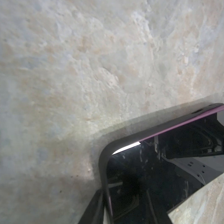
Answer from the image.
The black phone case at (103, 161) is located 0.03 m from the end effector's fingertips.
